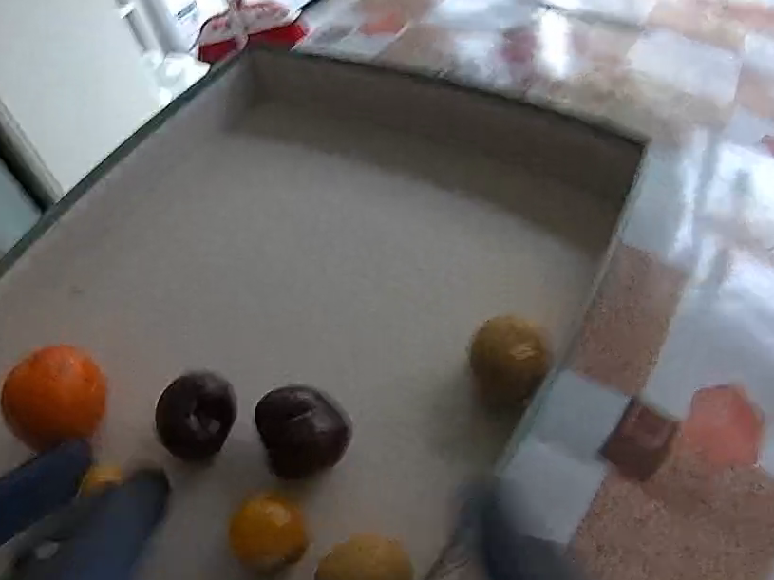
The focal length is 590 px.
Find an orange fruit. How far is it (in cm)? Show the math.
Location: (266, 529)
Edges: (229, 549), (305, 519)
Apparent span = √((305 − 229)² + (549 − 519)²) = 82 px
Physical span ≈ 2.3 cm
Depth = focal length × physical span / apparent span = 590 × 2.3 / 82 = 16.5 cm
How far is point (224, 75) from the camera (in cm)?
27.7
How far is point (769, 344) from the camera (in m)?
0.160
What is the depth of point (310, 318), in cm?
21.3
